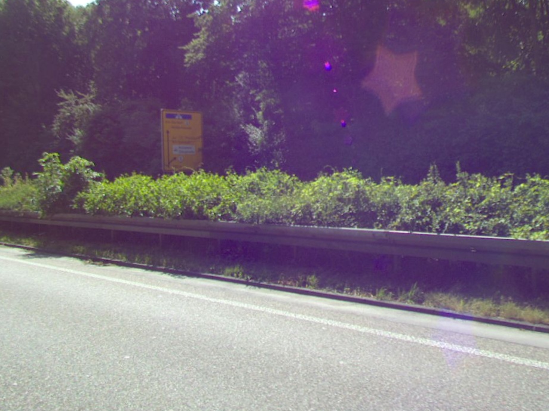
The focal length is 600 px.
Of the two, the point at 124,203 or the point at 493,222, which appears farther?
the point at 124,203

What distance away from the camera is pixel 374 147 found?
30323 mm

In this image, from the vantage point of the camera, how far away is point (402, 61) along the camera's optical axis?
2818 centimetres

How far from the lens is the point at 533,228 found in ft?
21.8

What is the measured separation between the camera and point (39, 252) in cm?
1457

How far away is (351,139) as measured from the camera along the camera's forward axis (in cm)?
3169

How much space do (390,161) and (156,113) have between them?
25357 mm

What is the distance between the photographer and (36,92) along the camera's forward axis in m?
62.8

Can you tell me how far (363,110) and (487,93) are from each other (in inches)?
303

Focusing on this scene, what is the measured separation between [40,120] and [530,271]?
62.0m

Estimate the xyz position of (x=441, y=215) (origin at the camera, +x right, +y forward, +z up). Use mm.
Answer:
(2132, 7374, -133)

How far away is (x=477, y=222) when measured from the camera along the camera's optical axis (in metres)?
7.16

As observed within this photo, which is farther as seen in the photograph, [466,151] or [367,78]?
[367,78]

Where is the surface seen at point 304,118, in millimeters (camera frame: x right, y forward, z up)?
(1975, 37742, 5393)

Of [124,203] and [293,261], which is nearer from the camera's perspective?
[293,261]

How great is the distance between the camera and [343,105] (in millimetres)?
35024

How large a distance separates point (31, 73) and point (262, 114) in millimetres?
33617

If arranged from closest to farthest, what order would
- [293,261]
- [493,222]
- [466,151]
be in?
1. [493,222]
2. [293,261]
3. [466,151]

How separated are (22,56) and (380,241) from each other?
209 ft

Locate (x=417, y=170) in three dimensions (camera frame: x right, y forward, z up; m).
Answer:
(6.79, 27.63, 1.61)

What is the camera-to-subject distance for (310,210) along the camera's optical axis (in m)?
9.25

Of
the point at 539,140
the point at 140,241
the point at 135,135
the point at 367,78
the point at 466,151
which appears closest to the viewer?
the point at 140,241

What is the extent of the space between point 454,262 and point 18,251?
11.5 metres
